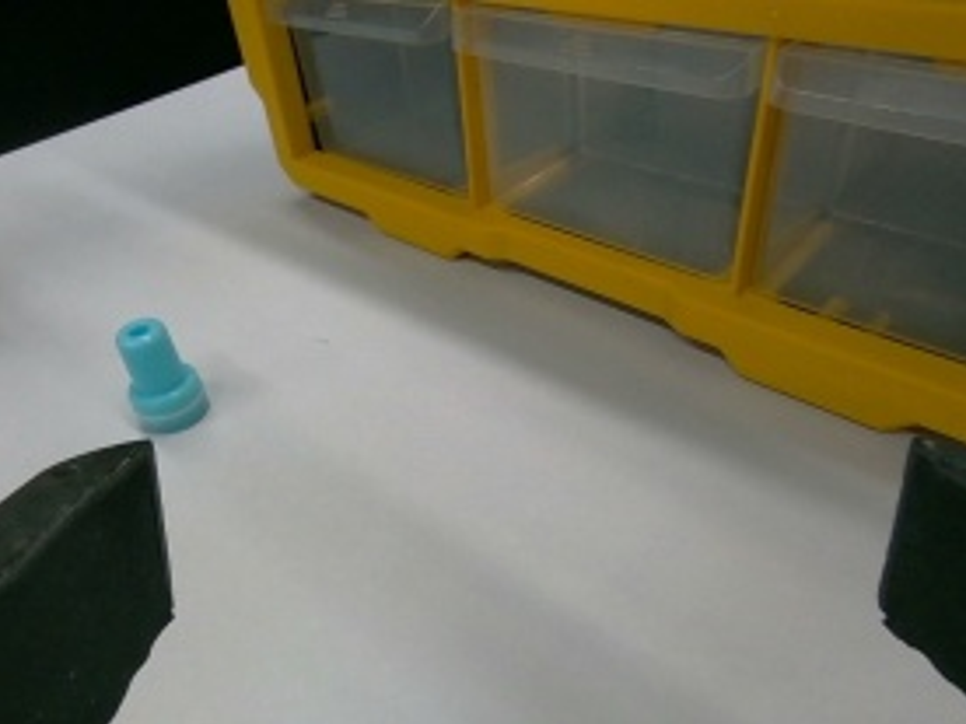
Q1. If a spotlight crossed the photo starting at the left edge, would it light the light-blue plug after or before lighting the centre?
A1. before

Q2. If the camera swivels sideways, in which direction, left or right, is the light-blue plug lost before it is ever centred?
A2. right

